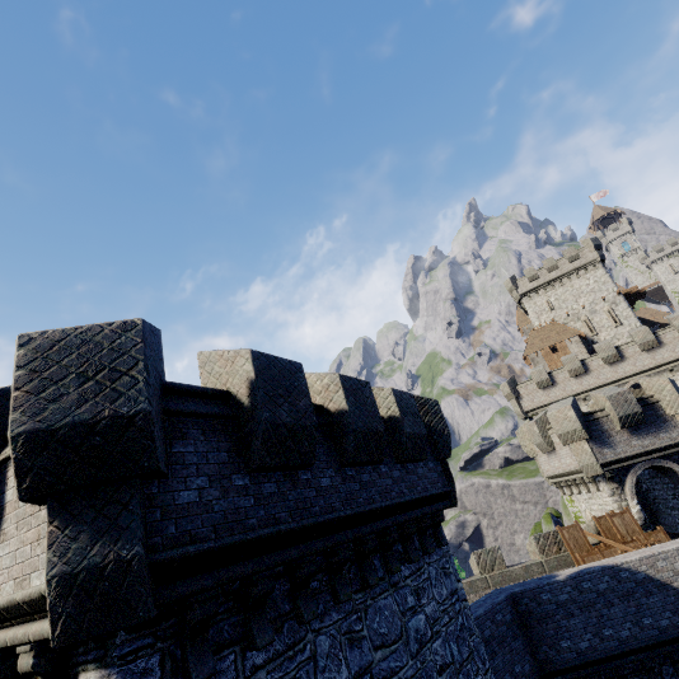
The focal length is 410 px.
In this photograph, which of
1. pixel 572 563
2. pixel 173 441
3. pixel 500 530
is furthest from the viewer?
pixel 500 530

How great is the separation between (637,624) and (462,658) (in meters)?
10.1

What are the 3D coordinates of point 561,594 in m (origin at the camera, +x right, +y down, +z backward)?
(8.26, 9.58, -15.54)

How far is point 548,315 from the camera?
178ft

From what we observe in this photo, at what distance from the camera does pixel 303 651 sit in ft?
19.2

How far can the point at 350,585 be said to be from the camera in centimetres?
734

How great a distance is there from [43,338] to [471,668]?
36.8ft

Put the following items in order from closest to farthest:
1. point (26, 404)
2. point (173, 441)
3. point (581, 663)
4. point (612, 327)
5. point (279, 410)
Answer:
1. point (26, 404)
2. point (173, 441)
3. point (279, 410)
4. point (581, 663)
5. point (612, 327)

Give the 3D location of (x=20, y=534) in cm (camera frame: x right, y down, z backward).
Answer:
(-367, 226, -450)

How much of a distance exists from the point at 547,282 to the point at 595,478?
3873cm

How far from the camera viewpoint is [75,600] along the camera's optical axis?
3.78 m

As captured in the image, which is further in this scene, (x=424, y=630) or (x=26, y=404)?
(x=424, y=630)

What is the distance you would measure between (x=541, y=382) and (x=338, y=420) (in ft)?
126

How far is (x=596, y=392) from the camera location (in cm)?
2306

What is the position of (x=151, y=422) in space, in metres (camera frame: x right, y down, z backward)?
(-2.05, 0.92, -4.33)

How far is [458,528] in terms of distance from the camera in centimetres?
7863

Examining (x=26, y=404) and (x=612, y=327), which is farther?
(x=612, y=327)

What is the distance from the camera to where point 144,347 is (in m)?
4.64

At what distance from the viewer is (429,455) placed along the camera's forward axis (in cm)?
1192

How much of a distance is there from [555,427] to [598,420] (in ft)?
7.07

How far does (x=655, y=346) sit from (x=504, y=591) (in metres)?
31.5

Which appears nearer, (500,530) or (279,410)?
(279,410)

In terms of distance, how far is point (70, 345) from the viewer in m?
4.47
